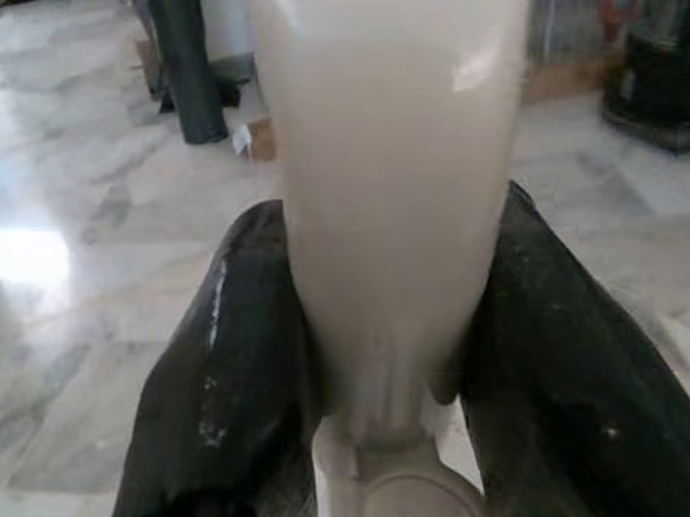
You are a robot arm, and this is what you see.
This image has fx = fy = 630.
Point column 432, row 238 vs point column 125, row 346: is the first one nearer the camera?
yes
For this image, determine the depth of point column 315, row 307. Use metres.
about 0.066m
So how far away from us is point column 485, row 446 in this picture? Use metres.
about 0.069m
What's the camera depth reading for point column 392, row 329? Use metres.
about 0.064m
Compute the depth of point column 230, row 235 in camera coordinates. Use metres.
about 0.076m
Measure how far point column 125, row 346 and point column 392, row 329 are from each other. Use metres.
about 1.165m
What distance separates point column 386, row 417 from the camera? Use metres.
about 0.074m
